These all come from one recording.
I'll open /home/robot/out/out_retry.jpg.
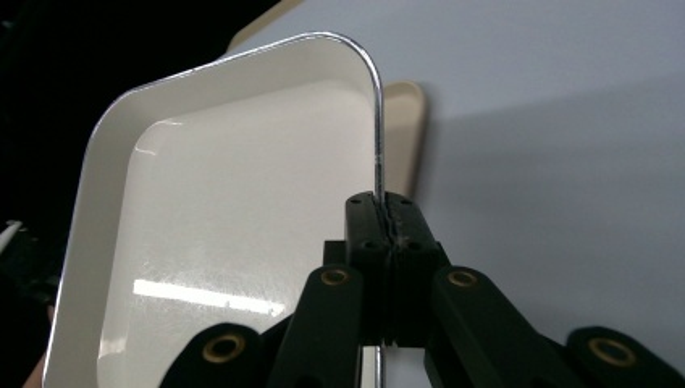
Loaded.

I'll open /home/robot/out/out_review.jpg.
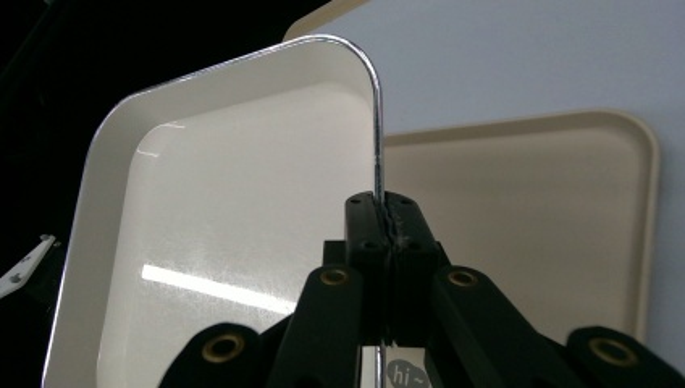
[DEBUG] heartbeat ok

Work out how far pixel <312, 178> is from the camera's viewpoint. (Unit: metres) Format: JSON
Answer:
{"answer_m": 0.169}
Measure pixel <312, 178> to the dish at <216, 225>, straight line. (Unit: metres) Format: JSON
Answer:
{"answer_m": 0.063}
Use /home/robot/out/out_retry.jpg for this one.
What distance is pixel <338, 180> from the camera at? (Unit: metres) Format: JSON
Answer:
{"answer_m": 0.167}
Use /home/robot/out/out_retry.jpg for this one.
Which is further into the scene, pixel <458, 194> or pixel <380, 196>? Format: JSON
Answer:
{"answer": "pixel <458, 194>"}
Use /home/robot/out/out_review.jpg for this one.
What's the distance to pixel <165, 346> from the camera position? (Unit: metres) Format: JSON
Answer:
{"answer_m": 0.186}
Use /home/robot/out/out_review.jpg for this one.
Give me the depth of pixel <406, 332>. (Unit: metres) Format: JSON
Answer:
{"answer_m": 0.076}
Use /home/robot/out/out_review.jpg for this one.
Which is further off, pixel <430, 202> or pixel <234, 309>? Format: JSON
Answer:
{"answer": "pixel <430, 202>"}
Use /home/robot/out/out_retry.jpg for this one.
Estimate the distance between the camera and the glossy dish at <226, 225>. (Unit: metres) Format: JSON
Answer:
{"answer_m": 0.190}
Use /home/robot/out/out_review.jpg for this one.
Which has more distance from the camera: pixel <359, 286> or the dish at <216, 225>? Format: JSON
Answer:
{"answer": "dish at <216, 225>"}
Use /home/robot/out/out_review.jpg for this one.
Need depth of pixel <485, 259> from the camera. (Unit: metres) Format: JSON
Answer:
{"answer_m": 0.222}
